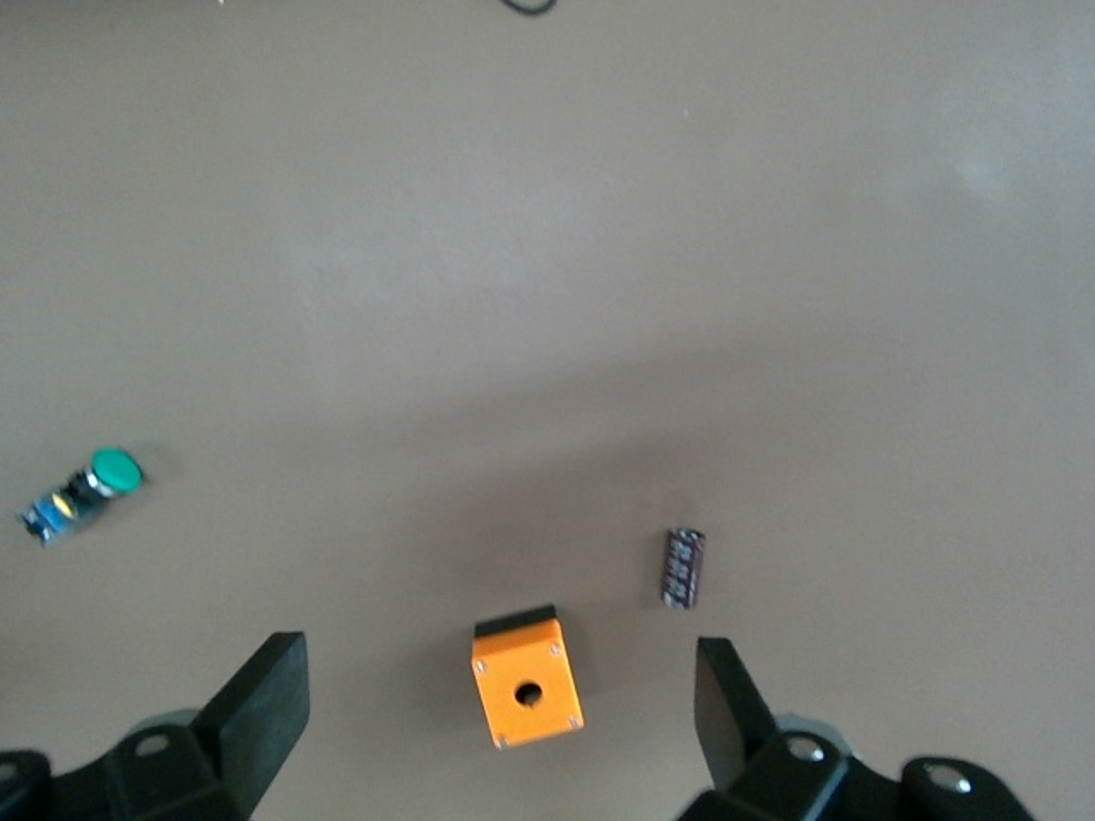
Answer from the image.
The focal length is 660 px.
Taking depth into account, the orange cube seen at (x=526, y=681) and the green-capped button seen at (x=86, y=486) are 36.2 centimeters apart.
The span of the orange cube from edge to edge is 7.2 centimeters.
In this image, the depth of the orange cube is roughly 50.8 centimeters.
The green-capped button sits 49.1 centimeters from the camera.
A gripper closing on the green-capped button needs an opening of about 3.4 centimeters.
